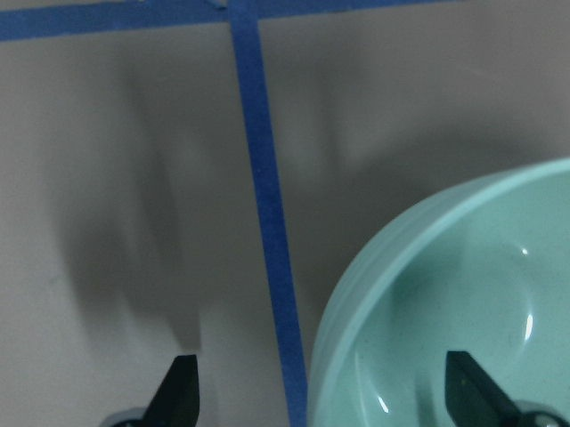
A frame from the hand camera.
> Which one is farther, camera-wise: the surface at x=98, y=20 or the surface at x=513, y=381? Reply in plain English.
Farther: the surface at x=513, y=381
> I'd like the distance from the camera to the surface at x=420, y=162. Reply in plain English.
Depth: 16.9 cm.
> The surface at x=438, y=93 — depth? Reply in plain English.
It's 16.6 cm away.
